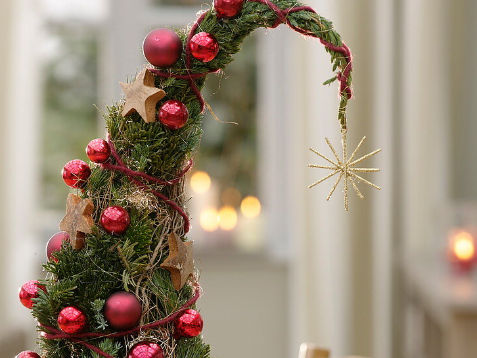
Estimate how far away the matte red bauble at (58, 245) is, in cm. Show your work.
Edge pixels: (67, 233), (47, 259)
Real size: about 3.5 cm
Size in pixels = sqrt((67 - 47)^2 + (259 - 233)^2) = 33 px
Focal length: about 2010 px
Depth = focal length * real size / size in pixels = 2010 * 3.5 / 33 = 213.2 cm
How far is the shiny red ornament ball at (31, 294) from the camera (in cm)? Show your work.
Edge pixels: (39, 281), (22, 304)
Real size: about 3.0 cm
Size in pixels = sqrt((39 - 22)^2 + (304 - 281)^2) = 29 px
Depth = focal length * real size / size in pixels = 2010 * 3.0 / 29 = 207.9 cm
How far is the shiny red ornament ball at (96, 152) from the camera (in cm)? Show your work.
Edge pixels: (98, 138), (98, 164)
Real size: about 2.7 cm
Size in pixels = 164 - 138 = 26 px
Depth = focal length * real size / size in pixels = 2010 * 2.7 / 26 = 208.7 cm
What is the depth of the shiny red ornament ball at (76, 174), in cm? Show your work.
Edge pixels: (61, 174), (90, 174)
Real size: about 3.0 cm
Size in pixels = 90 - 61 = 29 px
Depth = focal length * real size / size in pixels = 2010 * 3.0 / 29 = 207.9 cm
